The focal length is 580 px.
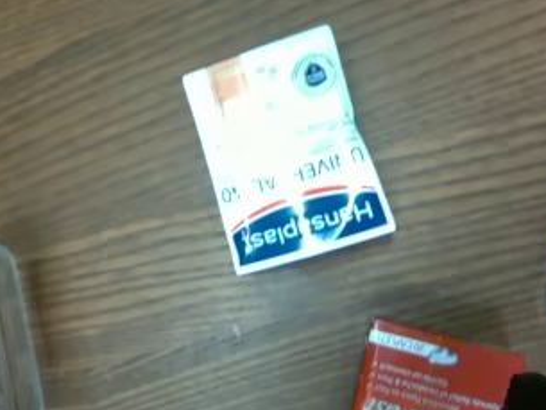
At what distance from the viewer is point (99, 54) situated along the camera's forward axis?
34.2 centimetres

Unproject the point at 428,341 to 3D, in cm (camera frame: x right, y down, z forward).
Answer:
(7.1, 6.2, 27.6)

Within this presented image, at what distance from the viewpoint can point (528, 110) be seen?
314 millimetres

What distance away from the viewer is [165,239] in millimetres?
326

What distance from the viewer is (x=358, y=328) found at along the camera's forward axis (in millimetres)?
311

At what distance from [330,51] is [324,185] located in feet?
0.218

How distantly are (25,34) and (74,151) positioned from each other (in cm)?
8.4

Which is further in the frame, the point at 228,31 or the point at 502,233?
the point at 228,31

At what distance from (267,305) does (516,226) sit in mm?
134

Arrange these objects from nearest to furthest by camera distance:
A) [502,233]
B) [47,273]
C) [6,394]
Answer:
[6,394]
[502,233]
[47,273]

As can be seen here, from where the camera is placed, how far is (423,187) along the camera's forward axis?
315 millimetres

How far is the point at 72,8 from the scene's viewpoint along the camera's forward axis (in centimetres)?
34.7

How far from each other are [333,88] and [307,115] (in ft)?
0.060

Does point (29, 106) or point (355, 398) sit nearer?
point (355, 398)

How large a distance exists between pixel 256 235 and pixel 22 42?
200 mm

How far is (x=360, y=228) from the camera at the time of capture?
0.913 ft

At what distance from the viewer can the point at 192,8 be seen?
339 millimetres

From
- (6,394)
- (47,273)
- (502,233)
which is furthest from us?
(47,273)

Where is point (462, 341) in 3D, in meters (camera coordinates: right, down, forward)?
(0.086, 0.062, 0.275)

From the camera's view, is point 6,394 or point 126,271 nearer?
point 6,394

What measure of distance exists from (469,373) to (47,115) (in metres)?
0.269

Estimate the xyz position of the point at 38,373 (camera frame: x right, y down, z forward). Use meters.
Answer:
(-0.133, 0.095, 0.318)

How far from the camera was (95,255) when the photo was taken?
0.329 metres
